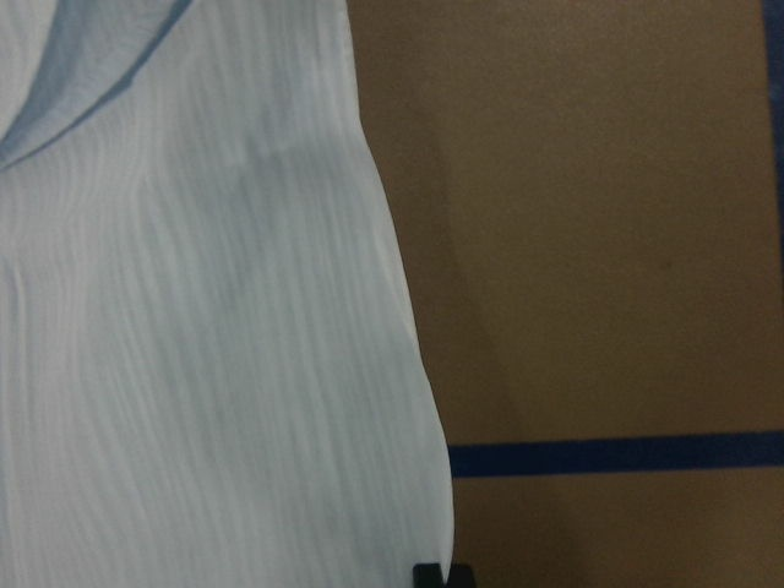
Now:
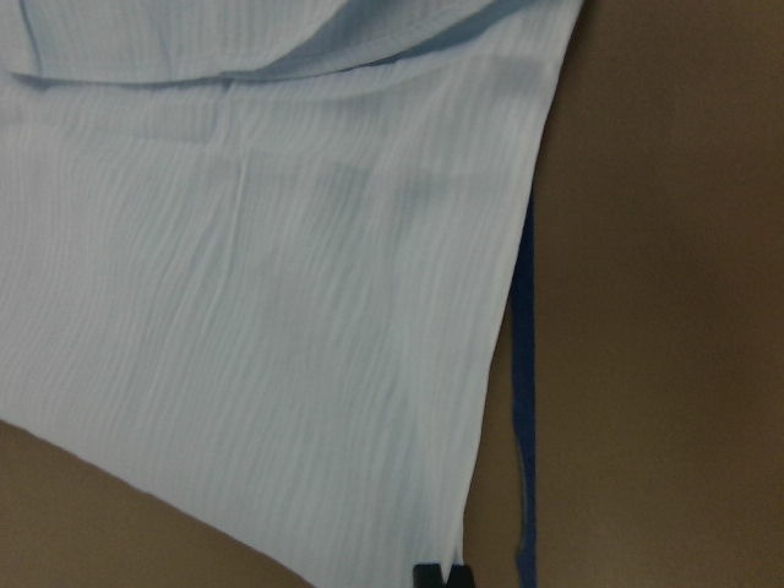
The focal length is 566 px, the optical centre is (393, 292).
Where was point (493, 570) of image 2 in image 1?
out of view
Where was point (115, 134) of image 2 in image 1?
out of view
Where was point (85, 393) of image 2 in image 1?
out of view
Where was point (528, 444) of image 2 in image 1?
out of view
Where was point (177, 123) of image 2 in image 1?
out of view
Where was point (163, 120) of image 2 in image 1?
out of view
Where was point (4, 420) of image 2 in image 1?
out of view
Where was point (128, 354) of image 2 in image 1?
out of view
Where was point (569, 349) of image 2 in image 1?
out of view
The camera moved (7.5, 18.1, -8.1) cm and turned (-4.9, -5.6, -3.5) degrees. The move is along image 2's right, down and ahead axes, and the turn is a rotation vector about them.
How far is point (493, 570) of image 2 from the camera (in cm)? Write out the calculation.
Match in image 1: out of view, so can't triangulate
Estimated depth: about 25.9 cm
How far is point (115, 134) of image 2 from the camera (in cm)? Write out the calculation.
Match in image 1: out of view, so can't triangulate
Estimated depth: about 28.1 cm
